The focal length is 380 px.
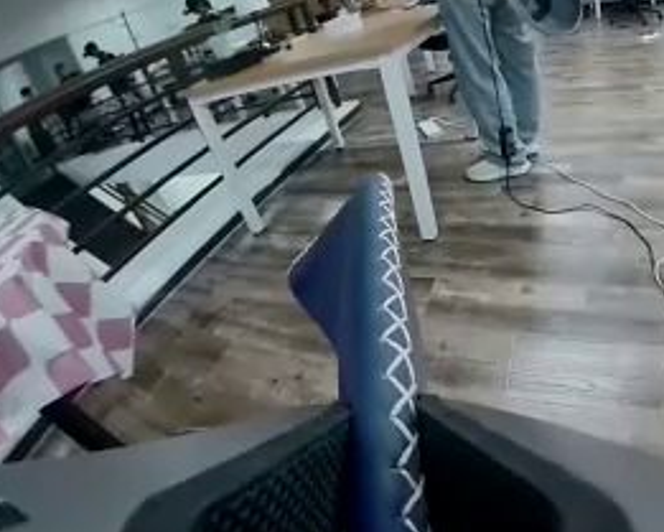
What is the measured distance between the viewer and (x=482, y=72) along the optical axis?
52.15 inches

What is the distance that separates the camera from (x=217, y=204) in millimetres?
2115

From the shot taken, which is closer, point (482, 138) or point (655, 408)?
point (655, 408)

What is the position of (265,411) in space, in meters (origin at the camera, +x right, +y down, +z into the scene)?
(-0.198, 0.426, 1.132)

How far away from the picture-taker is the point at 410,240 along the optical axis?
1500 mm

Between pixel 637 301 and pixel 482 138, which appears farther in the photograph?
pixel 482 138

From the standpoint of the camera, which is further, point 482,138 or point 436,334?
point 482,138

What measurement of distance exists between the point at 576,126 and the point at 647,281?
122.1 cm

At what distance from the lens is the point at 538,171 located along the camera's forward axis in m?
1.556

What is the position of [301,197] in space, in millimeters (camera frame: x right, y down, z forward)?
(-173, -376, 2121)

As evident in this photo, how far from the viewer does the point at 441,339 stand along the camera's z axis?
1.099 meters

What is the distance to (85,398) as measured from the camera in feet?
4.612

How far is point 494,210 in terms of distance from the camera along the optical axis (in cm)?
146.3

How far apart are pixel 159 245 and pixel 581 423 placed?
1907 millimetres

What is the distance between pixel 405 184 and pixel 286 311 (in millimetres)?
884

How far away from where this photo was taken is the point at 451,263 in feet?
4.342

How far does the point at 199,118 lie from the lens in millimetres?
1579

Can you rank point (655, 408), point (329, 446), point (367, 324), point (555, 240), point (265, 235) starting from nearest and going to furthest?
point (329, 446)
point (367, 324)
point (655, 408)
point (555, 240)
point (265, 235)

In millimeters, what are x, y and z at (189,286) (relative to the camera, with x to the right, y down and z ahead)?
(-658, 101, 1781)

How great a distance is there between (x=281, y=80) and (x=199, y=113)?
48.9 centimetres

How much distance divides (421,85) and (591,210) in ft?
7.204

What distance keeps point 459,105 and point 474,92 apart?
1.182 meters

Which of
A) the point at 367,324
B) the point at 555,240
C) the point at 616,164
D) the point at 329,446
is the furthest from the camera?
the point at 616,164
